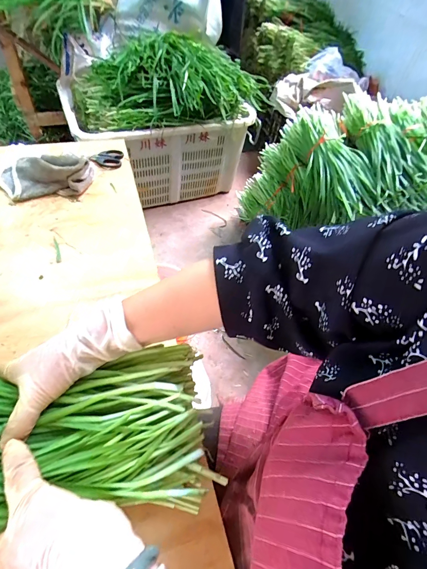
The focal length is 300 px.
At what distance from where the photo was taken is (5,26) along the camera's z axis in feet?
3.841

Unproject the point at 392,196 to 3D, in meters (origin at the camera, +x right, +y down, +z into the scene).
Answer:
(0.434, -0.214, 0.730)

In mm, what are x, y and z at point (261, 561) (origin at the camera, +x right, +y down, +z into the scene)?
(29, 167, 182)

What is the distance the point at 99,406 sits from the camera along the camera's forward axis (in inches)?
11.05

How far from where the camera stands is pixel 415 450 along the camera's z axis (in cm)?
16.0

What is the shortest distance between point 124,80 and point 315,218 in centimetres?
75.1

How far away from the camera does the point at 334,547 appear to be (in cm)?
14.0

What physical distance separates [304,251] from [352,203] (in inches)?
24.28

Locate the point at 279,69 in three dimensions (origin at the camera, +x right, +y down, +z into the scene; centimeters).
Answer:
(34.4, -112.7, 158.2)

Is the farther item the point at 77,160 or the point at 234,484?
the point at 77,160

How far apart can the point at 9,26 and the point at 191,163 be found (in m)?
0.856

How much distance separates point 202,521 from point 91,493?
12.8 centimetres

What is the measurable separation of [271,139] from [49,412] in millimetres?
1789

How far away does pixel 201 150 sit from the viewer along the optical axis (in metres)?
1.200

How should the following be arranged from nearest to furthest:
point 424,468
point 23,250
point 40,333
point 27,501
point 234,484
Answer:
point 424,468 < point 27,501 < point 234,484 < point 40,333 < point 23,250

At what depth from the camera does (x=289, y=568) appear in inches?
6.17

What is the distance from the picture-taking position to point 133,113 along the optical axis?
1001mm

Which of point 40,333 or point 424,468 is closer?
point 424,468

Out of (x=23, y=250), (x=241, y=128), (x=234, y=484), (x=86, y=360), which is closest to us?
(x=86, y=360)

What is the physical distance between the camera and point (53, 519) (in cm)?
21.1

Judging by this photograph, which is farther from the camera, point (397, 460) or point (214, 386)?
point (214, 386)

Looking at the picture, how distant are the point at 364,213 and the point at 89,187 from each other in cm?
63.1

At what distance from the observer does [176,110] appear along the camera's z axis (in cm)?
101.6
